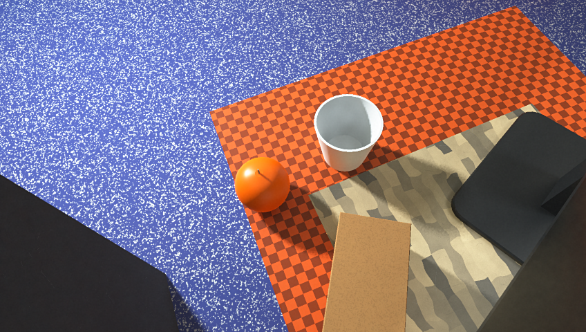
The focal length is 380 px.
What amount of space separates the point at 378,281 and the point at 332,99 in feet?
0.788

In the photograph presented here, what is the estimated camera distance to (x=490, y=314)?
31.9 cm

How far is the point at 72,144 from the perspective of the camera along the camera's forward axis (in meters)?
1.442

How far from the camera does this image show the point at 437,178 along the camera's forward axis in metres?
0.538

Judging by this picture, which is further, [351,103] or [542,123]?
[542,123]

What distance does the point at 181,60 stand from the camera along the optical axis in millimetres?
1609

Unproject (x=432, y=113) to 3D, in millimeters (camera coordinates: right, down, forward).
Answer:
(216, -82, 589)

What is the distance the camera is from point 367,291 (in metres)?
0.401

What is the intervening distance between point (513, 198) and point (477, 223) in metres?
0.065

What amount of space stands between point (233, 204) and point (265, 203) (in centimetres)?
83.6

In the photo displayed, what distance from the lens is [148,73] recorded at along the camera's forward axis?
158.4 centimetres

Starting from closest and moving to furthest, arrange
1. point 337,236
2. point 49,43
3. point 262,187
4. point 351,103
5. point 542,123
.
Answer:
point 337,236, point 262,187, point 351,103, point 542,123, point 49,43

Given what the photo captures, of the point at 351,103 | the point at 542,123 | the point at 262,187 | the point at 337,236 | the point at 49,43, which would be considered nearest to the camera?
the point at 337,236

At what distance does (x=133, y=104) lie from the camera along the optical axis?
1.515m

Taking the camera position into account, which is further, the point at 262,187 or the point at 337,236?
the point at 262,187

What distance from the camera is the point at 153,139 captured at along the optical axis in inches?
56.45

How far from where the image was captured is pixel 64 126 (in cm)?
148.1

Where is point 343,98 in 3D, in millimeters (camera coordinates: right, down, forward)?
(68, -91, 516)

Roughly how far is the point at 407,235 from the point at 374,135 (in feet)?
0.488

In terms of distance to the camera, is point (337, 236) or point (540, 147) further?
point (540, 147)

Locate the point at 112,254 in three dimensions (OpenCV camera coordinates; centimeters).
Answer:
(-40.6, 19.8, 85.8)

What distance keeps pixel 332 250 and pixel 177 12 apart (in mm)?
1594

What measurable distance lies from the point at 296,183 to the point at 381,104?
19.0cm
